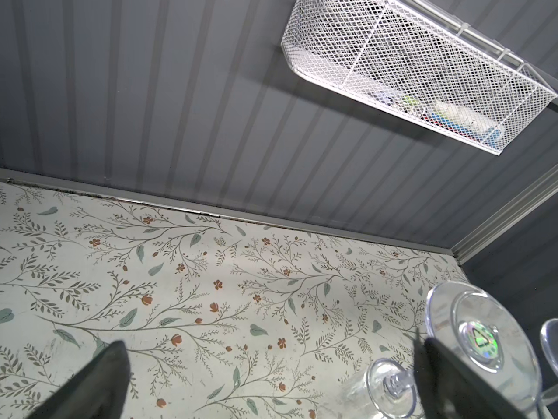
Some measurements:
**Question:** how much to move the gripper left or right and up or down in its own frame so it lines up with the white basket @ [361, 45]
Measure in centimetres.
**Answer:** Move the gripper 10.7 centimeters to the right and 7.2 centimeters up.

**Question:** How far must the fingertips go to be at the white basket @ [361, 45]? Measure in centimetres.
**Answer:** Around 33.3 centimeters to the white basket.

